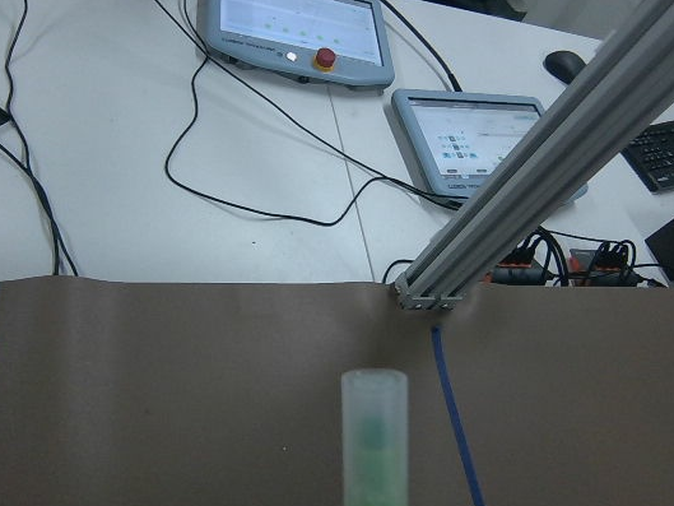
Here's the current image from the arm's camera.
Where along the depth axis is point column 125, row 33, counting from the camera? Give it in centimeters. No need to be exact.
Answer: Close to 83 cm.
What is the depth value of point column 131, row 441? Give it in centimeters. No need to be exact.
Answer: Point column 131, row 441 sits about 45 cm away.
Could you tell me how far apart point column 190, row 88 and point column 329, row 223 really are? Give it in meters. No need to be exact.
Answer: It comes to 0.27 m.
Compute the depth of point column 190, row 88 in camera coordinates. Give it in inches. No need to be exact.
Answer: Looks like 32 in.
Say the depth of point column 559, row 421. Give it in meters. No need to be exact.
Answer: Somewhere near 0.60 m.
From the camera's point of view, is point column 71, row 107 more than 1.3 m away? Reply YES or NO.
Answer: NO.
